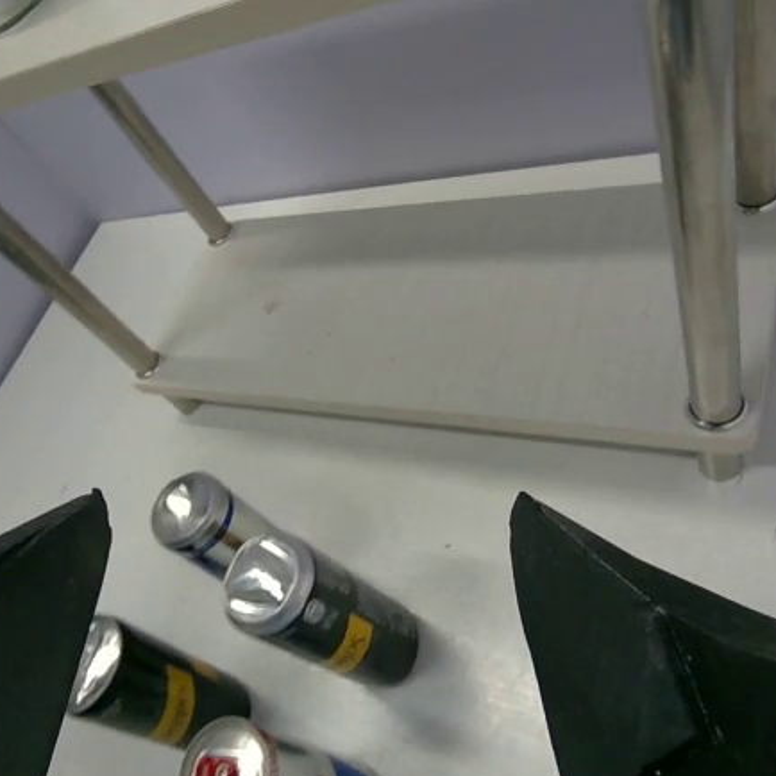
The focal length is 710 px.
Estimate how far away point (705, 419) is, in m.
0.376
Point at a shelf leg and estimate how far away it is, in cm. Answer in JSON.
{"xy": [124, 108], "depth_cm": 55.7}
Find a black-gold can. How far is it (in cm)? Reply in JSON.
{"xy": [140, 687], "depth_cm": 39.0}
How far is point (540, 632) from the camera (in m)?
0.125
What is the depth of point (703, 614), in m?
0.083
